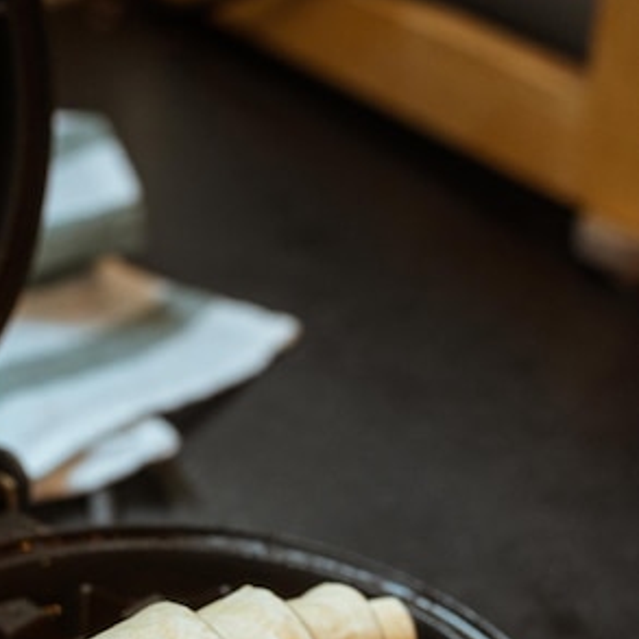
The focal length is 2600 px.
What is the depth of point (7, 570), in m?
0.684
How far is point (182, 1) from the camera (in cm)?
115.9
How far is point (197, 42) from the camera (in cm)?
114.4
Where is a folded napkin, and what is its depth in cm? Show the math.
Position in the image: (107, 334)
Endpoints: (99, 487), (107, 125)
Size in the image = sqrt((107 - 99)**2 + (487 - 125)**2) = 362 px
Real size ~ 12.7 cm
Depth = focal length * real size / size in the image = 2600 * 12.7 / 362 = 91.2 cm
